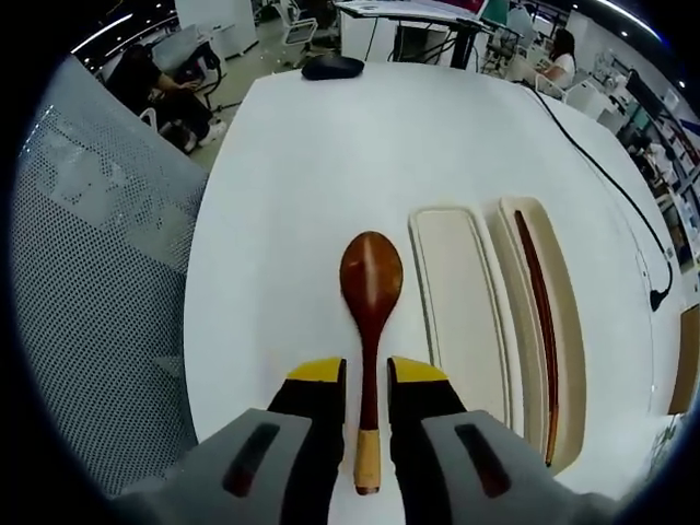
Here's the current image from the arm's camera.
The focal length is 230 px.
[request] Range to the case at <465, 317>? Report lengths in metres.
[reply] 0.140 m or so.
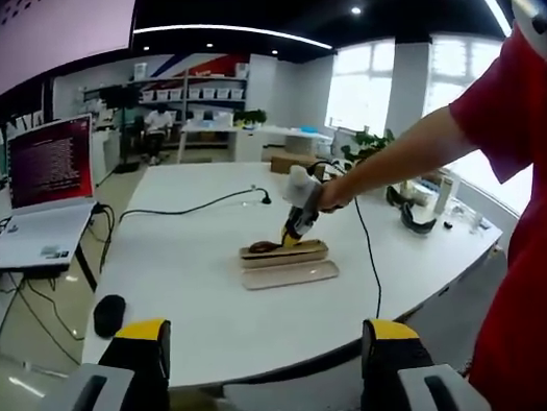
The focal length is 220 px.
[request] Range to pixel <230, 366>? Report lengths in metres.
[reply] 0.280 m or so.
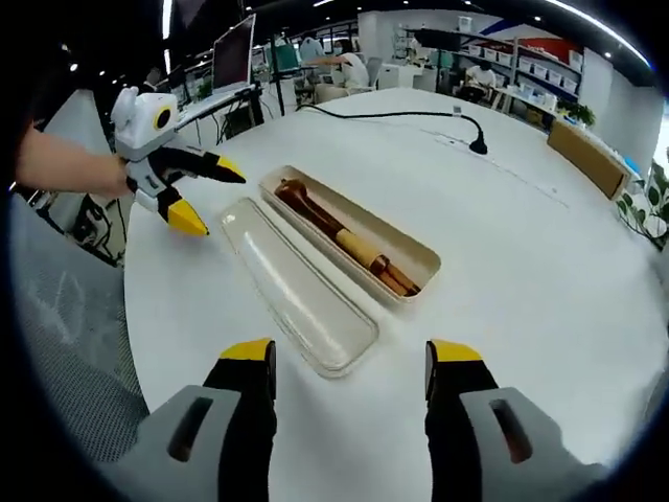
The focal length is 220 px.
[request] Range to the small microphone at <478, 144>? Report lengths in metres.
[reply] 0.324 m or so.
